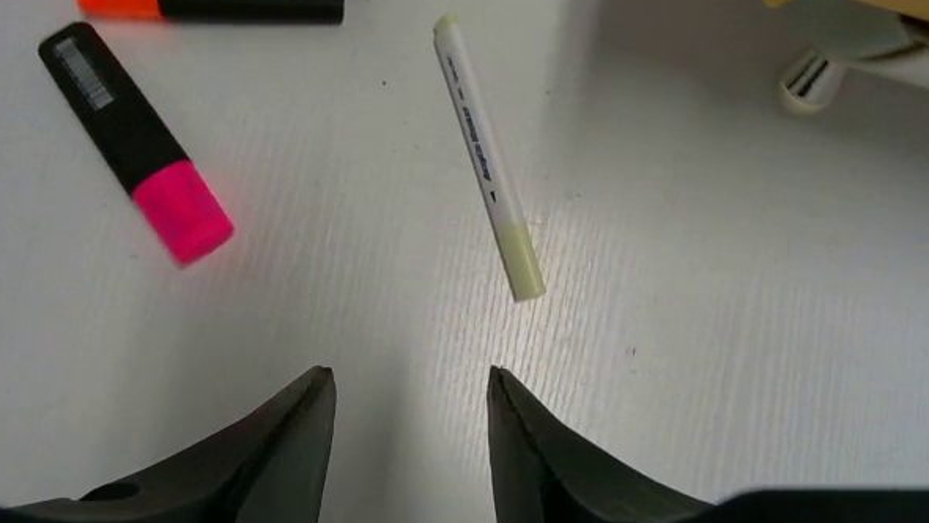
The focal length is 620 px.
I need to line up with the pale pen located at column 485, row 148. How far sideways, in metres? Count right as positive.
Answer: 0.026
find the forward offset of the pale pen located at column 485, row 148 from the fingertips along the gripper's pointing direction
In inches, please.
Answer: 5.2
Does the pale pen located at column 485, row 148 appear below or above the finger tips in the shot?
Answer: above
